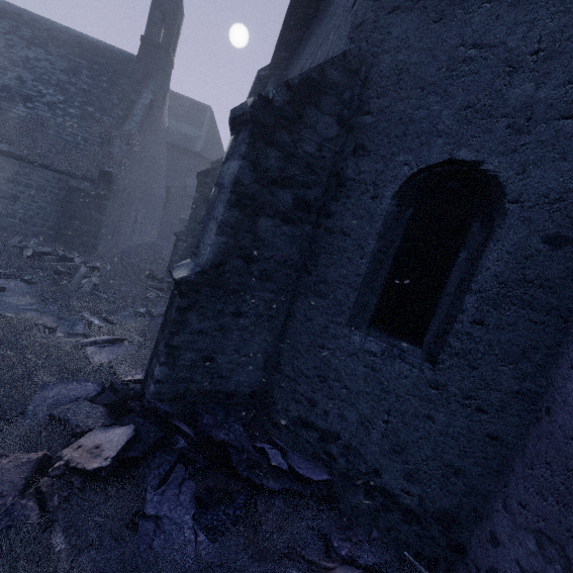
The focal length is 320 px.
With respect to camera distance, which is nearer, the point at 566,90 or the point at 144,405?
the point at 566,90

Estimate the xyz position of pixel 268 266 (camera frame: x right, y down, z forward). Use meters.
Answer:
(-0.22, -0.23, 3.71)

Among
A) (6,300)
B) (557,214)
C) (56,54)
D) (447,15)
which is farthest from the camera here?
(56,54)

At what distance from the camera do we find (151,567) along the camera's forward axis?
229 cm

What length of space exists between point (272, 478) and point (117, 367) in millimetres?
2792

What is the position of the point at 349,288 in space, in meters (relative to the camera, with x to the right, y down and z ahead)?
(0.70, 0.03, 3.67)

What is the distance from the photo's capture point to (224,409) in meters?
3.83

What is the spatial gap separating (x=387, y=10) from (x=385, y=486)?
16.7ft

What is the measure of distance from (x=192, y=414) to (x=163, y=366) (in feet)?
2.27

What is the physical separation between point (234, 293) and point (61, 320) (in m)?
4.66

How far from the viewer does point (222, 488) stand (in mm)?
3021

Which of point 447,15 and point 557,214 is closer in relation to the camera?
point 557,214

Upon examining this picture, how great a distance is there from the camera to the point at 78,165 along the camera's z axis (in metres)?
10.6

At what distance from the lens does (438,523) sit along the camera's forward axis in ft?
9.81

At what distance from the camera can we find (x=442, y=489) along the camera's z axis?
118 inches

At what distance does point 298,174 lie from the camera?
359cm

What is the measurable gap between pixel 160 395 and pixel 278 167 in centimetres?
277

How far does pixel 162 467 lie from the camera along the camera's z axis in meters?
2.84

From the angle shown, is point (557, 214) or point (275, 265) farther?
point (275, 265)

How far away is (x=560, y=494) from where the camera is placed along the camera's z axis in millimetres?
2137

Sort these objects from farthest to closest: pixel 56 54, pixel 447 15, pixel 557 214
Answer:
pixel 56 54, pixel 447 15, pixel 557 214

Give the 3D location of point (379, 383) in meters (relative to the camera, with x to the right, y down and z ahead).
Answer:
(0.97, 1.02, 3.39)

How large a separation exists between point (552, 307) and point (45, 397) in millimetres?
5022
